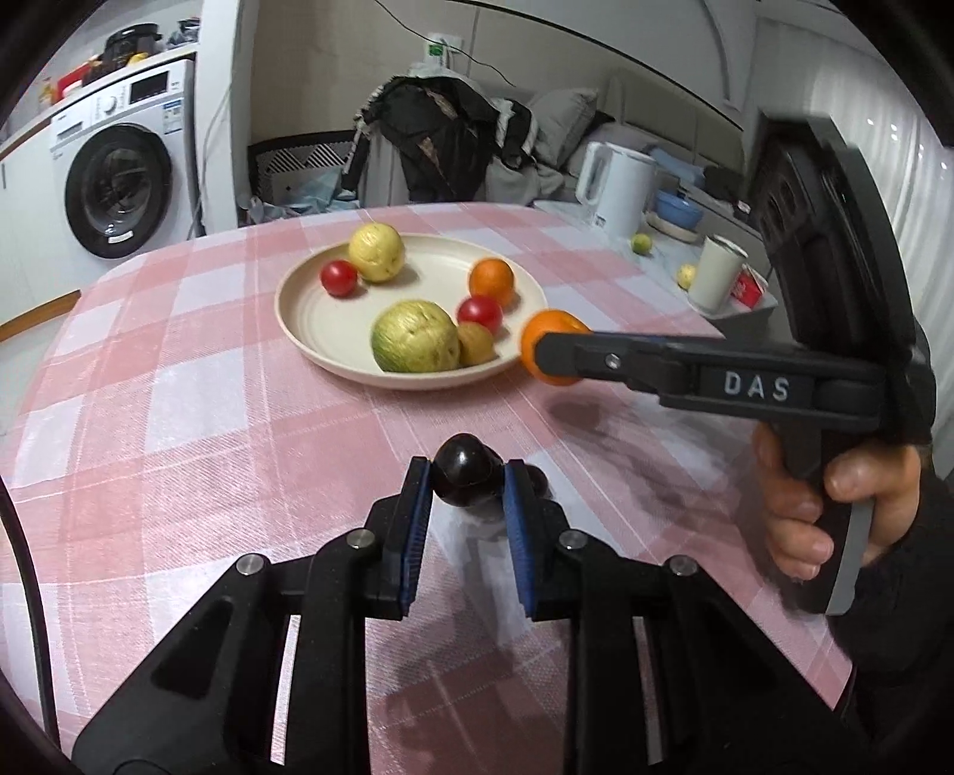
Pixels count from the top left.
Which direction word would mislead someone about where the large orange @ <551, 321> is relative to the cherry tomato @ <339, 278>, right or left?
Left.

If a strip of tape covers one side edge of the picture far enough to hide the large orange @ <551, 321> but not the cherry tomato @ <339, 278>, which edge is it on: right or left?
Right.

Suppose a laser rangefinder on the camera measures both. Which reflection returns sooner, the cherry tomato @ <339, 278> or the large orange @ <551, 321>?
The large orange.

